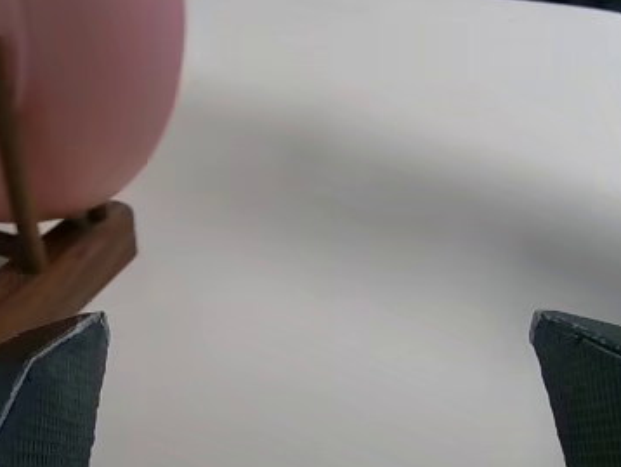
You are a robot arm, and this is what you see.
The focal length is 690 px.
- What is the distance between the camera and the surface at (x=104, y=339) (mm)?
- 102 millimetres, roughly.
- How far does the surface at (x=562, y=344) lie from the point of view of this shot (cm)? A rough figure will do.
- It's 10 centimetres away.
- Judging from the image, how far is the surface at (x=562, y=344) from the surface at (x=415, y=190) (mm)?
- ~240 millimetres
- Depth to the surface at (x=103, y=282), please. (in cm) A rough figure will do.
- Approximately 26 centimetres.
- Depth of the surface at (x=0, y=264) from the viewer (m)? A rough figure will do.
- Around 0.26 metres.
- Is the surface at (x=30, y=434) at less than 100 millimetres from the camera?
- Yep.
